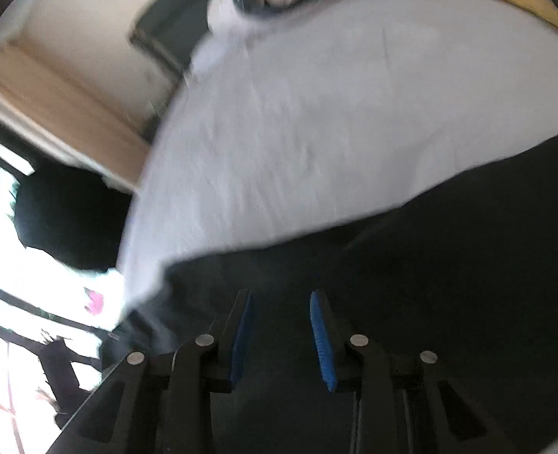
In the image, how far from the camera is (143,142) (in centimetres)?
172.7

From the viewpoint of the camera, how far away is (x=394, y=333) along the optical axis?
0.14 m

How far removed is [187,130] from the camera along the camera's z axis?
2.023 ft

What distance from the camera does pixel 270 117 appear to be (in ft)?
1.22

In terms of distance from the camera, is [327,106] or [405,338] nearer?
[405,338]

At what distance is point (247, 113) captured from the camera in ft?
1.42

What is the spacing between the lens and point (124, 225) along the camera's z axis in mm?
1104

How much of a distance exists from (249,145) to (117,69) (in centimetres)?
211.4

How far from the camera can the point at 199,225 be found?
359mm

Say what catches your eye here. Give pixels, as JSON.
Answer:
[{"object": "bright window", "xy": [18, 295]}]

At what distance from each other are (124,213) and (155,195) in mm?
815

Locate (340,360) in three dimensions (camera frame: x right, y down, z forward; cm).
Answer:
(2.2, 4.7, 7.2)

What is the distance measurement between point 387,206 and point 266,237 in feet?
0.43

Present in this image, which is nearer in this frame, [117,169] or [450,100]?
[450,100]

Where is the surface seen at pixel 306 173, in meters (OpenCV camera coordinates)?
(0.031, -0.062, 0.268)

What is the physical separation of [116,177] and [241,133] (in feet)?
5.06

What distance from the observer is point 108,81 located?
1.43 meters
